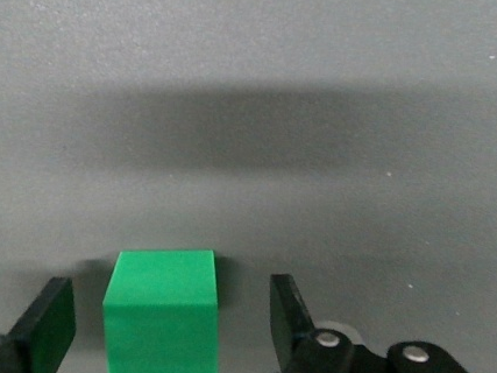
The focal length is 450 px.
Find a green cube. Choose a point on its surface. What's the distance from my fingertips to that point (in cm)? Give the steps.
Where the fingertips would meet: at (173, 314), depth ≈ 16.4 cm
Green cube: at (162, 323), depth ≈ 13.5 cm
Forward = object depth − fingertip depth = 13.5 − 16.4 = -2.9 cm
Right of the fingertips ≈ -0.1 cm
Down from the fingertips ≈ -0.8 cm
Total distance = √(forward² + right² + down²) = √((-2.9)² + (-0.1)² + (-0.8)²) = 3.0 cm
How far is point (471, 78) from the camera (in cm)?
15.1
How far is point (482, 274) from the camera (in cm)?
16.7
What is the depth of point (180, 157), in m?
0.15
